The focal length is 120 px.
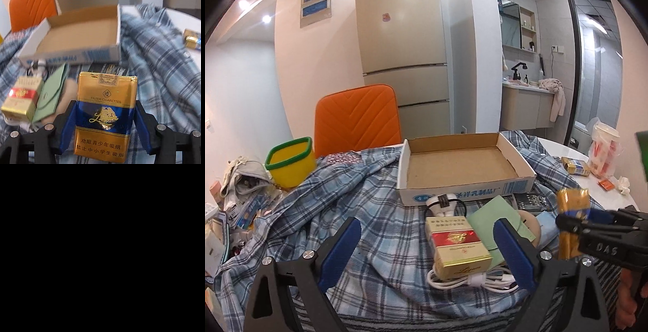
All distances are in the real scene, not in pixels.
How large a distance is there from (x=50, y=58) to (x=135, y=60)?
164 millimetres

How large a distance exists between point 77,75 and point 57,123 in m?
0.155

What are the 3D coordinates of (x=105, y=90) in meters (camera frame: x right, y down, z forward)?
(0.004, 0.007, 0.107)

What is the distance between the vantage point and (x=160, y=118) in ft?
0.494

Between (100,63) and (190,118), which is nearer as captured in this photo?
(190,118)

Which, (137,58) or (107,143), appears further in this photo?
(137,58)

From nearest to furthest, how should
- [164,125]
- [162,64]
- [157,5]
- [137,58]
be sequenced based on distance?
1. [164,125]
2. [162,64]
3. [137,58]
4. [157,5]

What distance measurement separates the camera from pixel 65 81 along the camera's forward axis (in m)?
0.174

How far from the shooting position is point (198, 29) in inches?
10.14

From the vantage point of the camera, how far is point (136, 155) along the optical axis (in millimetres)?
131

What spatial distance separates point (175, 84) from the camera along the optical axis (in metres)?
0.150

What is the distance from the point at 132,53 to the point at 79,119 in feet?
0.530

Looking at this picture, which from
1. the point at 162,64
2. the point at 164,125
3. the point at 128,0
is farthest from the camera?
the point at 128,0

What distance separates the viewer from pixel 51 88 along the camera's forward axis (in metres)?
0.180

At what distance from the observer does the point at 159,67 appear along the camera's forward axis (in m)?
0.179

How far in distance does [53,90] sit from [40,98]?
0.131 feet

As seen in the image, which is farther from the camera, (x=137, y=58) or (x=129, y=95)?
(x=137, y=58)

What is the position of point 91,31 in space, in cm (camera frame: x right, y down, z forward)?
(-2.4, -12.8, 30.1)

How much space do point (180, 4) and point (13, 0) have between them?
1506 mm

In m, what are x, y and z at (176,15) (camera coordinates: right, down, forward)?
(0.254, -0.216, 0.311)

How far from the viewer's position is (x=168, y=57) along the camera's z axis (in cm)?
17.4

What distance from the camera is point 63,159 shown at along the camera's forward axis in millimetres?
143

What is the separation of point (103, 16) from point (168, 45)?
21.5 cm
